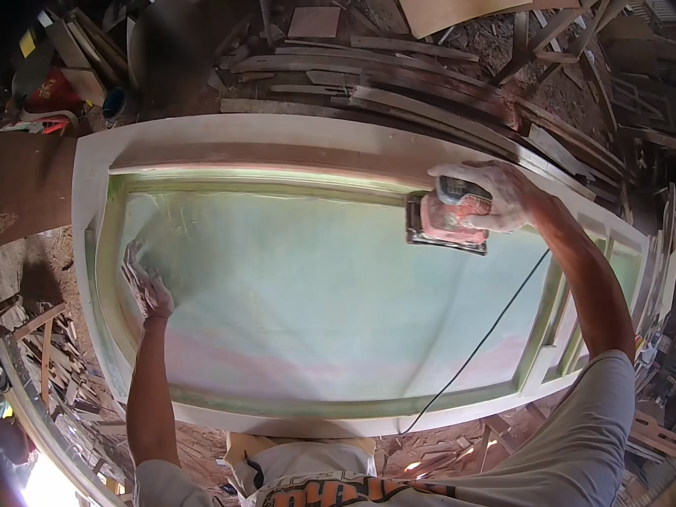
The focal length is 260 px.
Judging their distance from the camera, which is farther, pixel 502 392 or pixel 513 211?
pixel 502 392

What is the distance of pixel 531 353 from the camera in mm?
612

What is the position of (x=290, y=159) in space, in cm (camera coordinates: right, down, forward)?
(-8.4, -16.4, 43.6)

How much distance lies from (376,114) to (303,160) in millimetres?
808

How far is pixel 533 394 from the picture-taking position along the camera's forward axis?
0.63 m

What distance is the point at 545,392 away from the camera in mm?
624

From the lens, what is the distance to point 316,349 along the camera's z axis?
1.742 ft

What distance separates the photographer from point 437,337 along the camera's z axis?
55.7cm

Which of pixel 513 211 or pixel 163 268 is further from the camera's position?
pixel 163 268

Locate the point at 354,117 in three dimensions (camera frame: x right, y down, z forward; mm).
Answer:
(67, -612, 1074)

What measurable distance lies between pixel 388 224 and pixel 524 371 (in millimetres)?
663

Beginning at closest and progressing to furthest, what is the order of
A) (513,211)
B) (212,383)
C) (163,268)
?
(513,211) < (163,268) < (212,383)

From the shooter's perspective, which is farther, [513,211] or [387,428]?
[387,428]

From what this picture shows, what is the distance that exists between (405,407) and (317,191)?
585mm

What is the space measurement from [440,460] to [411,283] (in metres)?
2.46

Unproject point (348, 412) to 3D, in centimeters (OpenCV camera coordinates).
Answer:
(2.0, 40.5, 58.6)

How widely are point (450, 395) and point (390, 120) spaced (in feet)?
3.65

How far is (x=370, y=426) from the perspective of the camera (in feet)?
1.93

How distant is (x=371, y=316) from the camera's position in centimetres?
53.1

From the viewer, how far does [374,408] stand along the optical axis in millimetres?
595

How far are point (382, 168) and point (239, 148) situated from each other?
0.846 feet

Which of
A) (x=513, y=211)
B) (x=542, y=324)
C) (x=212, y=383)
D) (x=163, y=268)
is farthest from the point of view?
(x=542, y=324)

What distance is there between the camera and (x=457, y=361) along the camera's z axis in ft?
1.91
